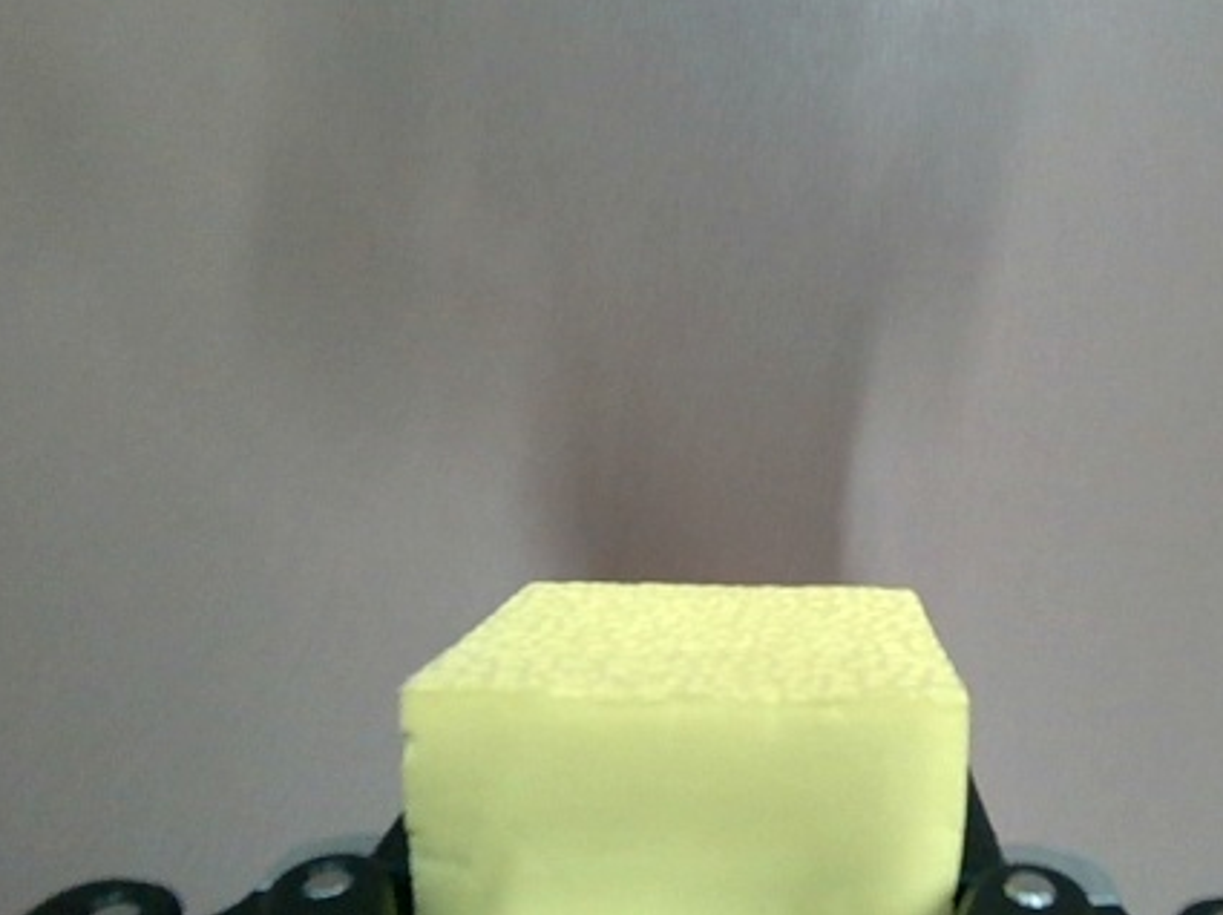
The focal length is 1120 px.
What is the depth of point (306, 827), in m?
0.236
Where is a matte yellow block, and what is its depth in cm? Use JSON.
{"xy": [686, 795], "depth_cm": 11.4}
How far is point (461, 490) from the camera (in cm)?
23.2
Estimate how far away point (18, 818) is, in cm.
23.0
